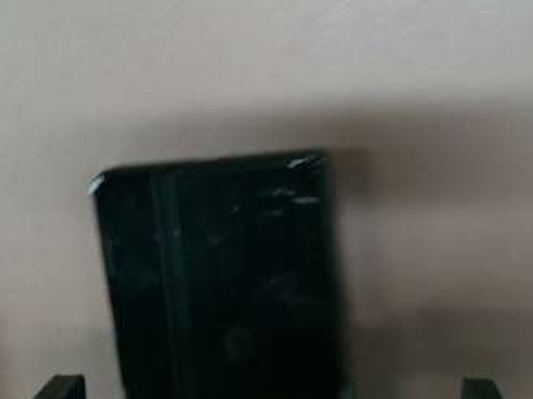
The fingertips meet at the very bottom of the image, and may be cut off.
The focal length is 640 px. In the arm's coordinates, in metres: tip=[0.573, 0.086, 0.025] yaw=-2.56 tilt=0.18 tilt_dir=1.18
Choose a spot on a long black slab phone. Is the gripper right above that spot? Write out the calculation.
Long black slab phone: pixel (230, 334)
Where the gripper would land: (288, 356)
Gap right in the image ≈ -0.017 m
Gap up in the image ≈ 0.005 m
Image right, in the arm's axes = (cos(yaw), sin(yaw)) = (cos(-2.56), sin(-2.56)) = (-0.836, -0.549)
Image up, in the arm's axes = (-sin(yaw), cos(yaw)) = (0.549, -0.836)
Move = gap right × image right + gap up × image up = -0.017 × (-0.836, -0.549) + 0.005 × (0.549, -0.836) = (0.017, 0.005) m
Target = tip + move = (0.573, 0.086) + (0.017, 0.005) = (0.590, 0.091) m
Length of the move = √(0.017² + 0.005²) = 0.018 m
Lined up (within 0.02 m)? 0.018 < 0.02, so yes
